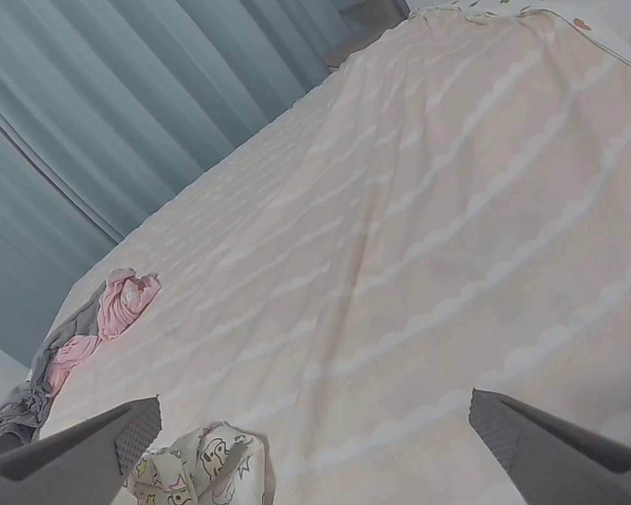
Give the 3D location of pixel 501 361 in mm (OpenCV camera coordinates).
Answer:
(139, 82, 222)

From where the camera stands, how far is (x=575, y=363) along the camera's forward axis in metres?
0.18

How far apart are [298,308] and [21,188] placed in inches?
71.86

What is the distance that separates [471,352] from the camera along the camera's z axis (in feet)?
0.79

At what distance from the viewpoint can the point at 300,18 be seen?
1.28 meters

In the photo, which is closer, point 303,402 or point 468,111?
point 303,402

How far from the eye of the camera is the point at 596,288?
0.20 m

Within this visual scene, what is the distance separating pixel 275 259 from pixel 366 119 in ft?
1.01

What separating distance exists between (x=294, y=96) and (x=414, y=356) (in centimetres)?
141.7

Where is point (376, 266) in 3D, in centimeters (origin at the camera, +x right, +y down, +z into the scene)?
(6.7, 1.5, 36.1)

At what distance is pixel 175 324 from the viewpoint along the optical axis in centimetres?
55.6

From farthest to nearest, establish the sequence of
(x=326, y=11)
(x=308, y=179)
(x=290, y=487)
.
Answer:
(x=326, y=11)
(x=308, y=179)
(x=290, y=487)

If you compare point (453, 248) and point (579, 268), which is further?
point (453, 248)

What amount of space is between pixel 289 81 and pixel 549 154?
134.2 centimetres

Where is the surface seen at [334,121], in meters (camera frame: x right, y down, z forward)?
(0.039, -0.269, 0.649)

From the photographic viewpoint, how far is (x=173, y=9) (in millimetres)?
1101

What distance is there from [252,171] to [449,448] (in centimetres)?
82.9

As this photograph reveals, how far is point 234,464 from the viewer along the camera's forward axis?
288 millimetres

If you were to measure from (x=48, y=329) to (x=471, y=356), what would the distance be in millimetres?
2555

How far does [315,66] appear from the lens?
141.9cm

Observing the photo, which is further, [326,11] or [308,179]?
[326,11]

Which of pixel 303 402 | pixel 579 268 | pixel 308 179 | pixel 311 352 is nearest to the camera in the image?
pixel 579 268

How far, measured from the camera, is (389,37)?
26.27 inches
